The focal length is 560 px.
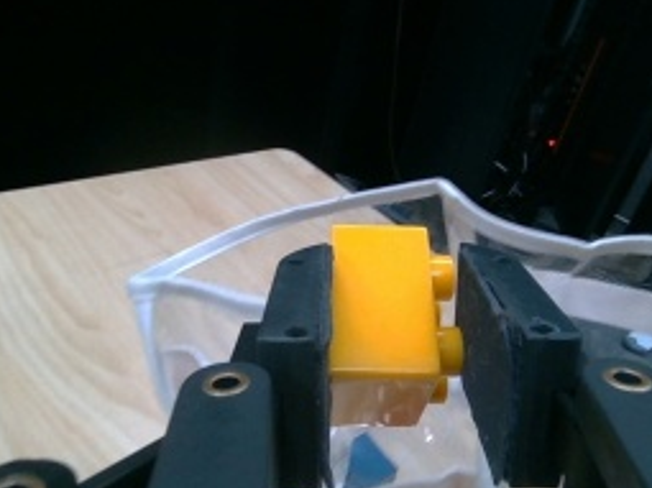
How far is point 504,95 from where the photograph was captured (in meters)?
1.509

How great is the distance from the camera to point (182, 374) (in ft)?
0.878

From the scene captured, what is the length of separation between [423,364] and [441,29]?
1.608m

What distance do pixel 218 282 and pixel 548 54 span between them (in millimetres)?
1813

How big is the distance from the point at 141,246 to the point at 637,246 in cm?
40.7

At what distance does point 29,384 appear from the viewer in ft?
1.216

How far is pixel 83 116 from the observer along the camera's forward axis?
1.377 metres

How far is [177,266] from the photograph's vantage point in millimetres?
309

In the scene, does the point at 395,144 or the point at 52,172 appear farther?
the point at 395,144

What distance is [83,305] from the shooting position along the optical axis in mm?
440

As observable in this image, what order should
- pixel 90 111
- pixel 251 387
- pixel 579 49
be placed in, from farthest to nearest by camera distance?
pixel 579 49, pixel 90 111, pixel 251 387

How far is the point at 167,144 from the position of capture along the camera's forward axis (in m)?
1.568

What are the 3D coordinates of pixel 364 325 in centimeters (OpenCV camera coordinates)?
(0.7, 1.4, 9.7)

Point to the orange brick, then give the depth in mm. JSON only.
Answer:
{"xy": [384, 305], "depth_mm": 100}

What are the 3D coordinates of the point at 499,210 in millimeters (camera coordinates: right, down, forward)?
(637, -122, 2008)

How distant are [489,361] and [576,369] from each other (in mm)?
13

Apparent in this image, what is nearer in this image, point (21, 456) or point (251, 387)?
point (251, 387)

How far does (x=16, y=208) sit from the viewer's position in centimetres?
52.9
